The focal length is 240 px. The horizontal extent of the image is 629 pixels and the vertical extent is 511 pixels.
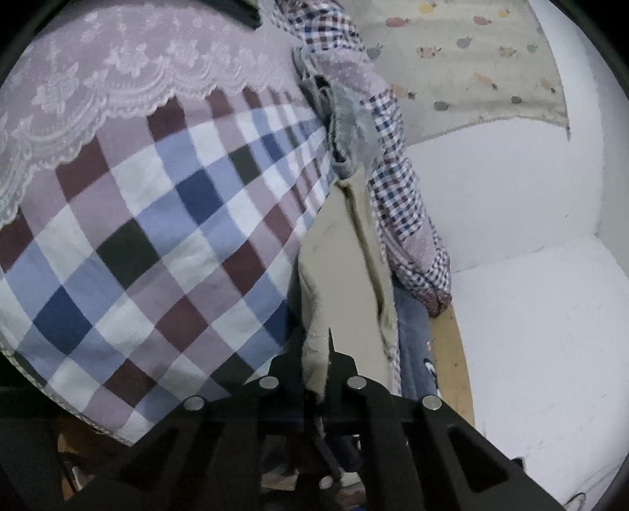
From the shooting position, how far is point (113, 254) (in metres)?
0.071

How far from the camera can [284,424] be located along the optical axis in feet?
0.208

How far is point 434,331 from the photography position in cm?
137.9

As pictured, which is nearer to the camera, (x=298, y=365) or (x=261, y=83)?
(x=298, y=365)

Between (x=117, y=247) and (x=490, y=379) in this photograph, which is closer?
(x=117, y=247)

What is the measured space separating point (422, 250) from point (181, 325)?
1.217 m

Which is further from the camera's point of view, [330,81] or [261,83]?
[330,81]

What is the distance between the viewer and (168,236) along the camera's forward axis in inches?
3.75

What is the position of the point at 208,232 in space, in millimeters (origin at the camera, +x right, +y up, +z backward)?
(-52, 20, -116)

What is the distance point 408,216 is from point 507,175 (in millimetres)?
957

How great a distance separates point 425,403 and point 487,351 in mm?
1572

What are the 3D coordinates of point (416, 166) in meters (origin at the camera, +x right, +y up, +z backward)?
(0.644, 0.632, -1.260)

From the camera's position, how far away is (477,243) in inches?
59.04

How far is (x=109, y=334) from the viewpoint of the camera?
6.5 cm

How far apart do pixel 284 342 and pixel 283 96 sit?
0.808 ft

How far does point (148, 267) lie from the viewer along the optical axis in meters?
0.086

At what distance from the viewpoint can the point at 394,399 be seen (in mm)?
68

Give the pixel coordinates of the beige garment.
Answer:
[346,251]
